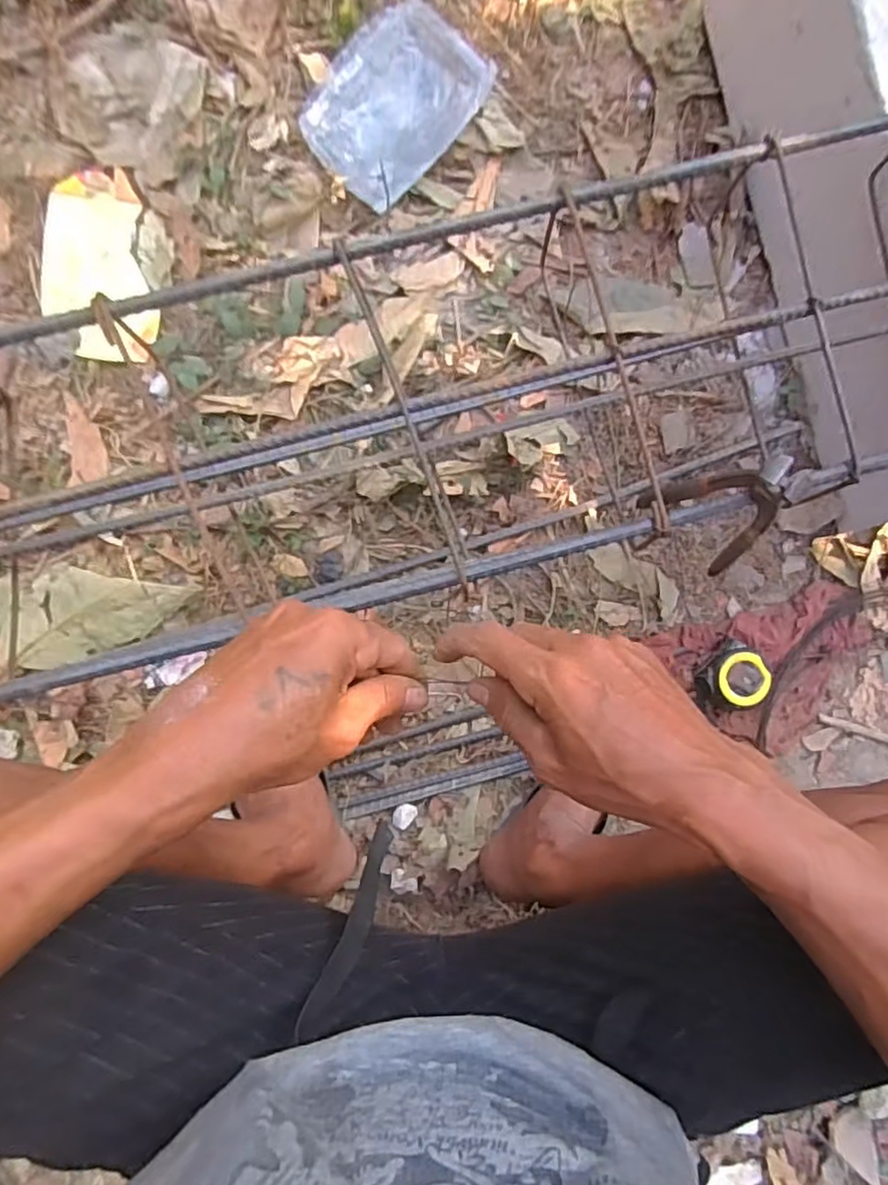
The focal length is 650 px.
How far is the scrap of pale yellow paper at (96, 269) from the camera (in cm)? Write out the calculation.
Endpoints: (100, 170), (99, 362)
True span ≈ 19.2 cm
Apparent span = √((100 − 99)² + (362 − 170)²) = 192 px
Depth = focal length × true span ÷ apparent span = 650 × 19.2 ÷ 192 = 65.0 cm
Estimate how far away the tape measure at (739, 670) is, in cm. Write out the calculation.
Endpoints: (695, 676), (773, 676)
True span ≈ 8.5 cm
Apparent span = 773 − 695 = 78 px
Depth = focal length × true span ÷ apparent span = 650 × 8.5 ÷ 78 = 70.8 cm
